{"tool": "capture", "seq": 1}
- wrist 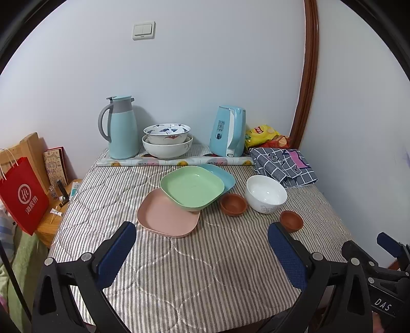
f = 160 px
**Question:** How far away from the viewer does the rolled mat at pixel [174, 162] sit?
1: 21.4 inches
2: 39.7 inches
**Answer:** 1

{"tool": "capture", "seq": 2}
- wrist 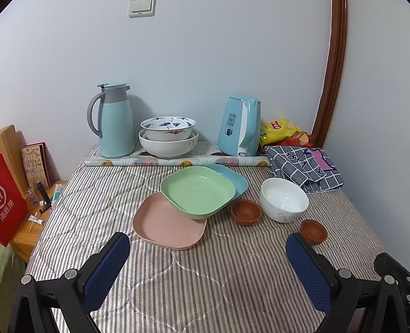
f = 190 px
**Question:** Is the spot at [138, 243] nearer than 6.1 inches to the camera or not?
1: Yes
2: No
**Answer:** 2

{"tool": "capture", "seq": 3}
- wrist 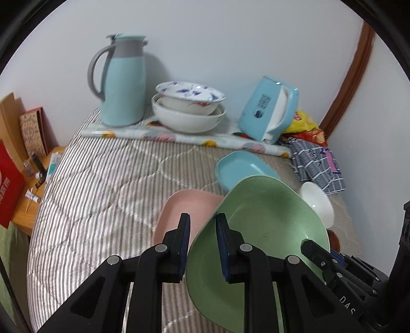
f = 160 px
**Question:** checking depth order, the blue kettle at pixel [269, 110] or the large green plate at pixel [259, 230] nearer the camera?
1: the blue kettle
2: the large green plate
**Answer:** 2

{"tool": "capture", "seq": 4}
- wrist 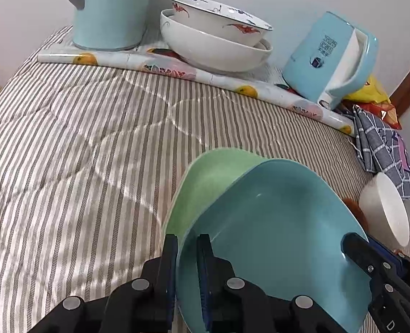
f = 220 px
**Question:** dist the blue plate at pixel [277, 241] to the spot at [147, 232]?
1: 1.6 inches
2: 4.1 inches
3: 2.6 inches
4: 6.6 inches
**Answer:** 2

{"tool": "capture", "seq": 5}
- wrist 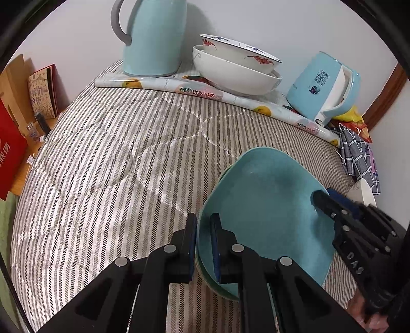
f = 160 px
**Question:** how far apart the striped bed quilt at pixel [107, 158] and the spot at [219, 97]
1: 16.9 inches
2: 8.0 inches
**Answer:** 2

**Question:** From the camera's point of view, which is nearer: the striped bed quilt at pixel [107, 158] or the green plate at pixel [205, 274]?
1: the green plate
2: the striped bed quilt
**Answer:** 1

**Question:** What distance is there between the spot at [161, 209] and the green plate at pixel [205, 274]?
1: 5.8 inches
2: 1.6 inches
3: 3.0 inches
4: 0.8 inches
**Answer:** 3

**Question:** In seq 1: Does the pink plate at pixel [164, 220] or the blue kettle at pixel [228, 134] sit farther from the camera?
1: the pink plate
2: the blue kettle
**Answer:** 2

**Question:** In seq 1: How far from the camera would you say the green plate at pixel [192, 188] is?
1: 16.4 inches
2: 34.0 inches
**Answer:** 1

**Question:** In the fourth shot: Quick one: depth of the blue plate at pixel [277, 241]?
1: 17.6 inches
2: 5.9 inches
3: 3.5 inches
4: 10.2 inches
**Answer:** 2

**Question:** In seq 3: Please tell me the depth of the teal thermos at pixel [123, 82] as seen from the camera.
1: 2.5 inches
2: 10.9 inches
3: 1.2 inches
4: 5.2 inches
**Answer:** 2

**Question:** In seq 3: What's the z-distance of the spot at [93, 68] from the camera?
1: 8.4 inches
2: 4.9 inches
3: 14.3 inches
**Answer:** 1

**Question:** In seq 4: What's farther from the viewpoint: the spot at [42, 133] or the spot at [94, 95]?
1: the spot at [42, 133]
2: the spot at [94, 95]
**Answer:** 2

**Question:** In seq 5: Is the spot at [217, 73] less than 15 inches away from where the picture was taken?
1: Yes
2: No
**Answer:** 1

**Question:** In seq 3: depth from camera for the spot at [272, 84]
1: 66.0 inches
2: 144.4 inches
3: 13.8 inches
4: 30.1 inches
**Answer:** 3

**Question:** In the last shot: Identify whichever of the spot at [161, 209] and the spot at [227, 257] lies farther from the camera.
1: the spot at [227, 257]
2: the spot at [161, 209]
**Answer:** 2

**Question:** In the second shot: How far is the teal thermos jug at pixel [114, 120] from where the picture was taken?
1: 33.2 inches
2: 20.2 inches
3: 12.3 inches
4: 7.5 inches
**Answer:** 2

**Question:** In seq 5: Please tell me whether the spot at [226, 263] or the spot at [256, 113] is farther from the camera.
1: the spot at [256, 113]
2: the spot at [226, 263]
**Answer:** 1

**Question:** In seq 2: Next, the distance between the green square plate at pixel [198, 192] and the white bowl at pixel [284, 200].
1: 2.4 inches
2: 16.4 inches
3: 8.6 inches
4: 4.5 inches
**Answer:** 3

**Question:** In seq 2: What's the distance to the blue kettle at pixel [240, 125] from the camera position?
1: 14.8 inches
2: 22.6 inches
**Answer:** 2

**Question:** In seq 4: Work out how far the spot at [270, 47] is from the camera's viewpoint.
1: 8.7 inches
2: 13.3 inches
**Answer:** 2

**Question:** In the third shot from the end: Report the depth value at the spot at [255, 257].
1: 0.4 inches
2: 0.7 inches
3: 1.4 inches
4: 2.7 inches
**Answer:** 4

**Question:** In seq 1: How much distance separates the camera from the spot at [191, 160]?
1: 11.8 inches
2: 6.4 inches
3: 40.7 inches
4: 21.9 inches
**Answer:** 4

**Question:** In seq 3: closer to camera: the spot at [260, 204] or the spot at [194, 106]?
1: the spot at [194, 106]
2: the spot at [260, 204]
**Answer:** 2

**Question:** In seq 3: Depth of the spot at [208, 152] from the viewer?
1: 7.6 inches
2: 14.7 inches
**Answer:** 2

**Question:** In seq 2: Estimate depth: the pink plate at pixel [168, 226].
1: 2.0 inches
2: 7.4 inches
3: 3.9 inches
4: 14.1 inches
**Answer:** 4

